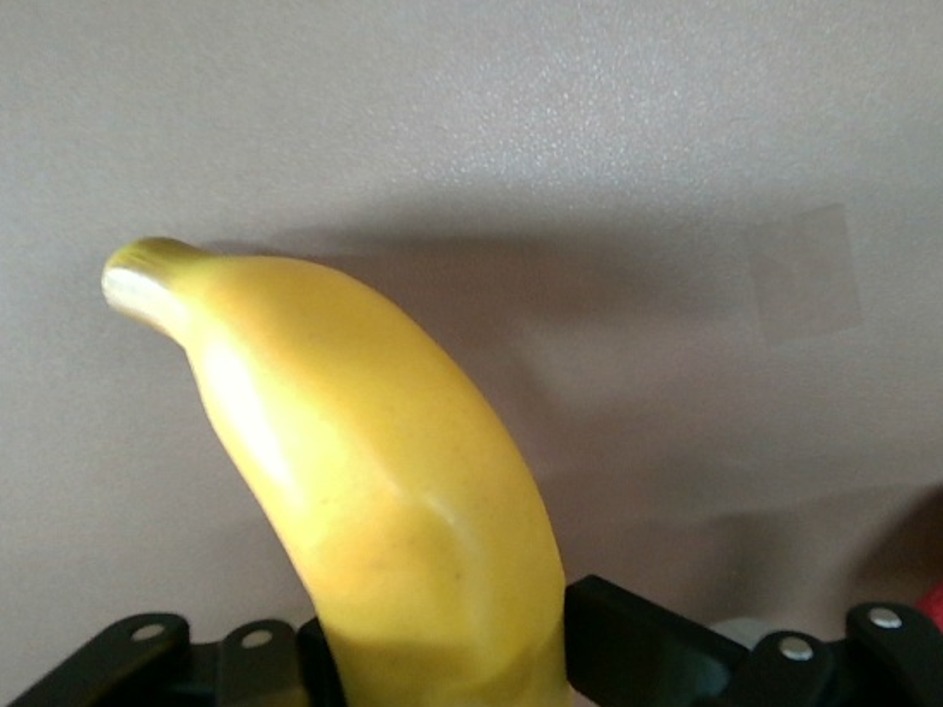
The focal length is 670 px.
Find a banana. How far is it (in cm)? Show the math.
Position in the image: (391, 484)
Edge pixels: (273, 523), (483, 399)
Size in pixels = √((483 - 273)² + (523 - 399)²) = 244 px
Actual size ≈ 3.8 cm
Depth = focal length × actual size / size in pixels = 670 × 3.8 / 244 = 10.4 cm
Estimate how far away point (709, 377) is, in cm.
15.7
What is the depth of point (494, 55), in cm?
14.4
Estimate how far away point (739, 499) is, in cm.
16.2
